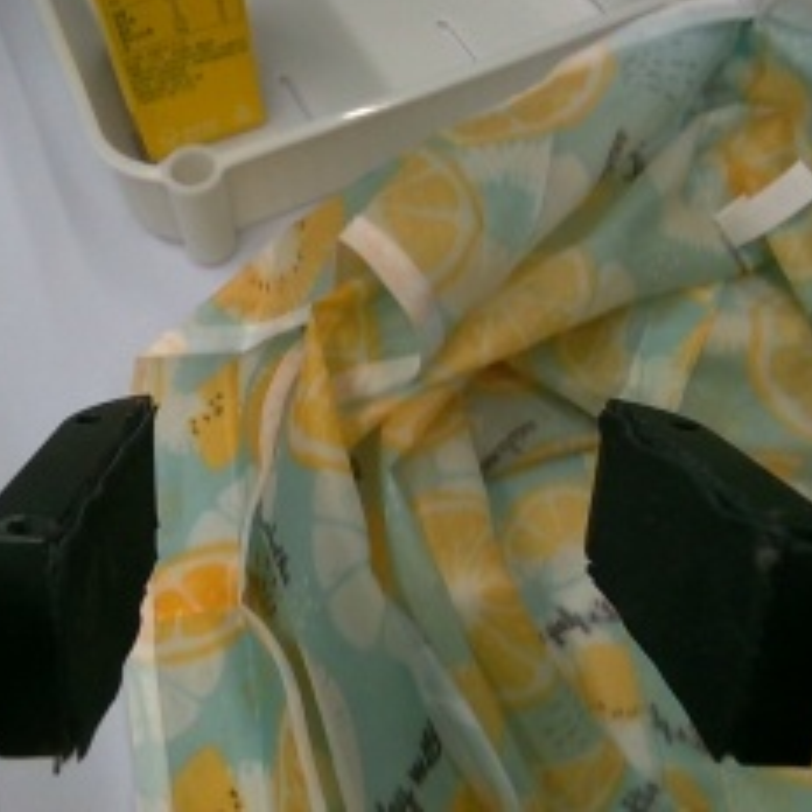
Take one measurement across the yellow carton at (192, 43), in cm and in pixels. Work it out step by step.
Physical size ≈ 4.0 cm
Opposite edges: (117, 67), (248, 27)
Size in pixels = √((248 − 117)² + (67 − 27)²) = 137 px
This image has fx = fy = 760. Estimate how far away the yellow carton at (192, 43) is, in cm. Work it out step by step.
Distance from the camera = focal length × physical size / size in pixels = 760 × 4.0 / 137 = 22.2 cm
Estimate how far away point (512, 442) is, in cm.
19.8
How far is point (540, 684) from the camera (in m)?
0.15
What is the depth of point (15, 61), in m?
0.29
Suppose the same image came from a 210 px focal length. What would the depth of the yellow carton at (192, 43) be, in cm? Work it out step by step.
Distance from the camera = focal length × physical size / size in pixels = 210 × 4.0 / 137 = 6.1 cm
